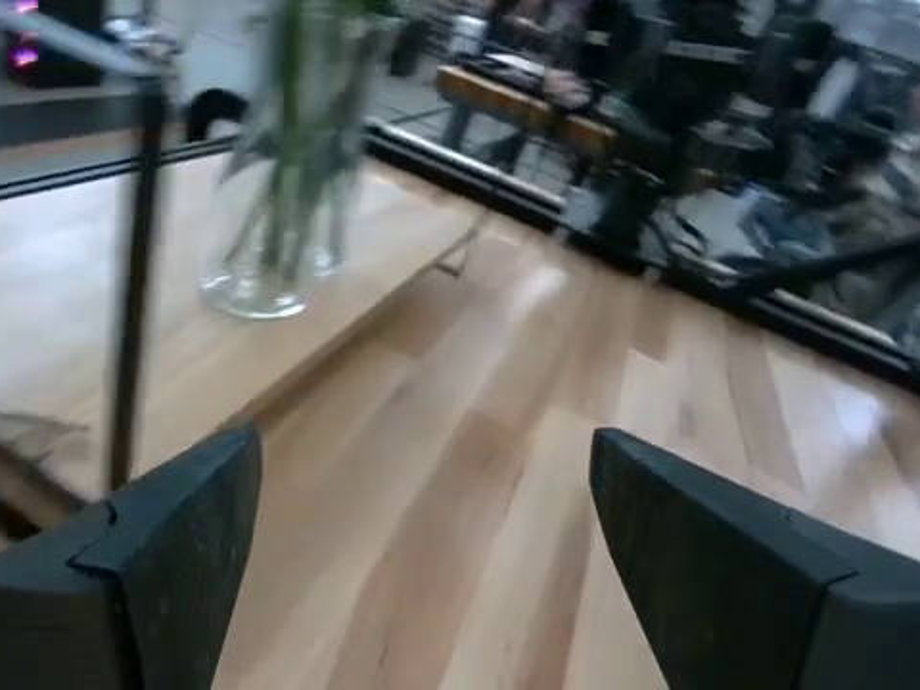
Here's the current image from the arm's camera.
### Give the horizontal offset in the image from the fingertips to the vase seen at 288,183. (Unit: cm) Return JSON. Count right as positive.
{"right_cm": -5.6}

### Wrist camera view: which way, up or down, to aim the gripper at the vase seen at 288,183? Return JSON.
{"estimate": "up"}

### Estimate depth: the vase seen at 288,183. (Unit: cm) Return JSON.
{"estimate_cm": 30.6}

